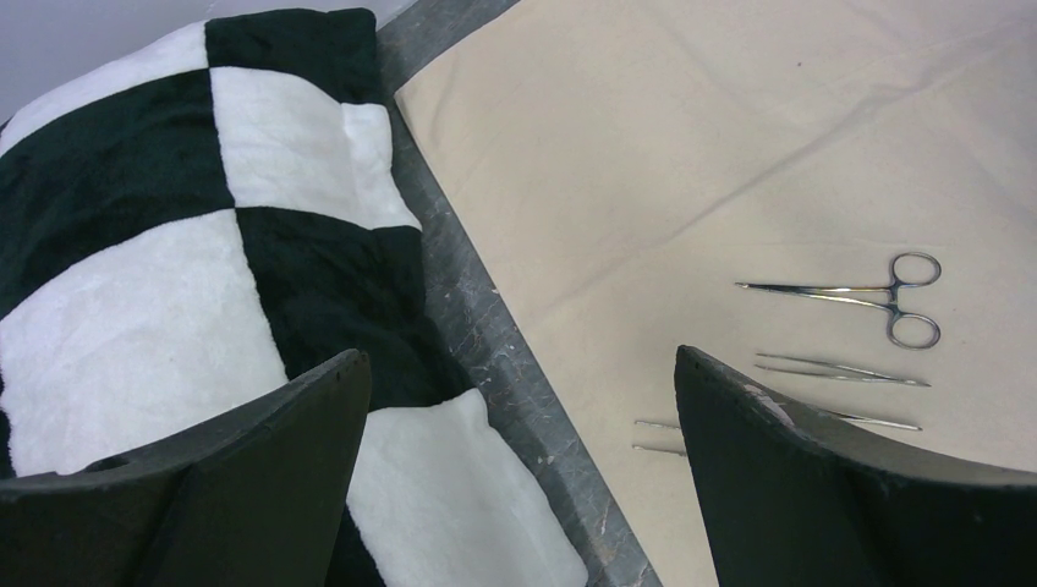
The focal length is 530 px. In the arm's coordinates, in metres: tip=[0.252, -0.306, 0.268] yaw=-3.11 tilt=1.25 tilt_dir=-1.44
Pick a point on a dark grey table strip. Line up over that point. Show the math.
Dark grey table strip: at (470, 312)
Where the gripper would land: (628, 438)
Error right in the picture ≈ -0.124 m
Error up in the picture ≈ 0.107 m
Picture right, in the arm's axes = (cos(yaw), sin(yaw)) = (cos(-3.11), sin(-3.11)) = (-1.000, -0.032)
Picture up, in the arm's axes = (-sin(yaw), cos(yaw)) = (0.032, -1.000)
Move = error right * picture right + error up * picture up = -0.124 * (-1.000, -0.032) + 0.107 * (0.032, -1.000) = (0.127, -0.103) m
New position = tip + move = (0.252, -0.306) + (0.127, -0.103) = (0.379, -0.409) m
Distance to move = sqrt(0.127^2 + (-0.103)^2) = 0.164 m
Already lined up (within 0.02 m)? 0.164 >= 0.02, so no
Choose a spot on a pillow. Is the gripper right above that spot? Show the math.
Pillow: at (210, 229)
Where the gripper would land: (628, 438)
Error right in the picture ≈ -0.215 m
Error up in the picture ≈ 0.112 m
Picture right, in the arm's axes = (cos(yaw), sin(yaw)) = (cos(-3.11), sin(-3.11)) = (-1.000, -0.032)
Picture up, in the arm's axes = (-sin(yaw), cos(yaw)) = (0.032, -1.000)
Move = error right * picture right + error up * picture up = -0.215 * (-1.000, -0.032) + 0.112 * (0.032, -1.000) = (0.219, -0.105) m
New position = tip + move = (0.252, -0.306) + (0.219, -0.105) = (0.471, -0.411) m
Distance to move = sqrt(0.219^2 + (-0.105)^2) = 0.243 m
Lined up (within 0.02 m)? 0.243 >= 0.02, so no
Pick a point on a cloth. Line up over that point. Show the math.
Cloth: at (681, 147)
Where the gripper would land: (628, 438)
Error right in the picture ≈ 0.061 m
Error up in the picture ≈ 0.224 m
Picture right, in the arm's axes = (cos(yaw), sin(yaw)) = (cos(-3.11), sin(-3.11)) = (-1.000, -0.032)
Picture up, in the arm's axes = (-sin(yaw), cos(yaw)) = (0.032, -1.000)
Move = error right * picture right + error up * picture up = 0.061 * (-1.000, -0.032) + 0.224 * (0.032, -1.000) = (-0.054, -0.226) m
New position = tip + move = (0.252, -0.306) + (-0.054, -0.226) = (0.198, -0.532) m
Distance to move = sqrt((-0.054)^2 + (-0.226)^2) = 0.232 m
Already lined up (within 0.02 m)? 0.232 >= 0.02, so no
